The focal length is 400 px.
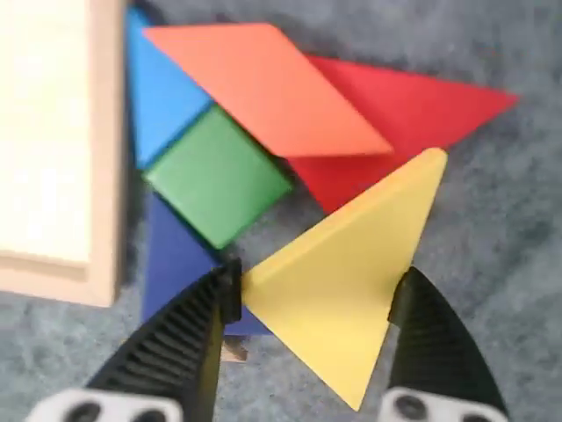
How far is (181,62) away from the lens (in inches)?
4.37

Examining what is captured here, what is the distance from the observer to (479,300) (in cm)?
14.5

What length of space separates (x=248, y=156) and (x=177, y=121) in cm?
2.4

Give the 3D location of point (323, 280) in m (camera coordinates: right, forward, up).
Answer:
(0.014, 0.117, -0.022)

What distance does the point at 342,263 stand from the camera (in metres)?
0.12

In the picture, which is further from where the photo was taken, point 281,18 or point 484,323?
point 484,323

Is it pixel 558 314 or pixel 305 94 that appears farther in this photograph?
pixel 558 314

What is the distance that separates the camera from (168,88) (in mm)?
118

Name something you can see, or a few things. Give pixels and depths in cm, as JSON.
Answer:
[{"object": "yellow triangle", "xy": [351, 251], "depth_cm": 11.3}]

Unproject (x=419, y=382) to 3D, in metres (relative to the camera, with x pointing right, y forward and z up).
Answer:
(0.029, 0.081, -0.036)

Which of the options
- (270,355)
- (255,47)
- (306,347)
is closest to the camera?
(255,47)

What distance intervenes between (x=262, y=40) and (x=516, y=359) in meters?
0.15

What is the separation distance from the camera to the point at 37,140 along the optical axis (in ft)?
0.43

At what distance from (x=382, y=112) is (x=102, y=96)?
83 mm

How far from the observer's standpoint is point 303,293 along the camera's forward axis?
119 millimetres

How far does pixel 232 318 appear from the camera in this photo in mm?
108

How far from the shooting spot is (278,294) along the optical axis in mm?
117

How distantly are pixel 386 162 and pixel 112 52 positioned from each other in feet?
0.28
